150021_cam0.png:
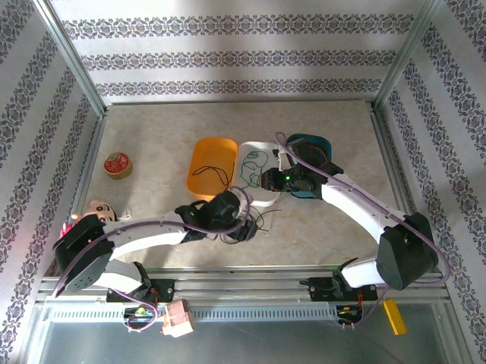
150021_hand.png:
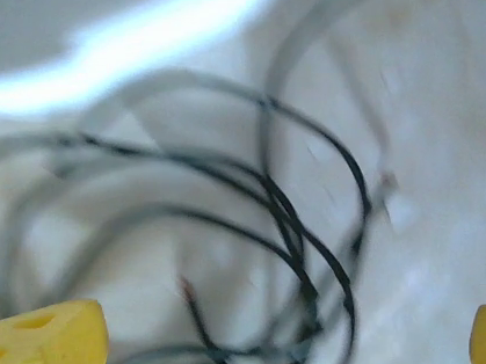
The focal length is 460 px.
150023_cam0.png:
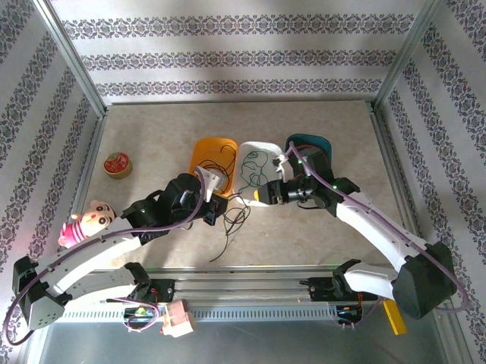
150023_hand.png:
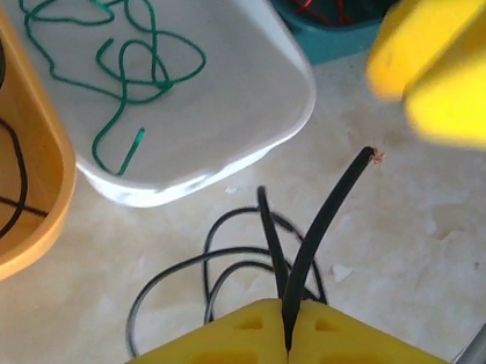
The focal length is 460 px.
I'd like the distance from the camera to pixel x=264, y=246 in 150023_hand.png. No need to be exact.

About 0.32 m.

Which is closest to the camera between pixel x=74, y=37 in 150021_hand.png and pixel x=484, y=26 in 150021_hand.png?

Pixel x=74, y=37 in 150021_hand.png.

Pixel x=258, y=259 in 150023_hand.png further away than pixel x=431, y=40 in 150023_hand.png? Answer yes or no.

Yes.

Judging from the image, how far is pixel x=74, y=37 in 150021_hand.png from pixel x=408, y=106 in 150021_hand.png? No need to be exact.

About 0.14 m.

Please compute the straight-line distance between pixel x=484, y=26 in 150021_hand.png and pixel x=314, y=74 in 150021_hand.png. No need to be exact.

About 0.09 m.

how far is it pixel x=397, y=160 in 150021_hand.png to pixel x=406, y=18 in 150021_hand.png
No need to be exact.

About 0.07 m.

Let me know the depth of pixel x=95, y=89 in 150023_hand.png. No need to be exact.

About 0.33 m.

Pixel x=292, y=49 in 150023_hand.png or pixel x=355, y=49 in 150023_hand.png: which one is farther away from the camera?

Pixel x=355, y=49 in 150023_hand.png.

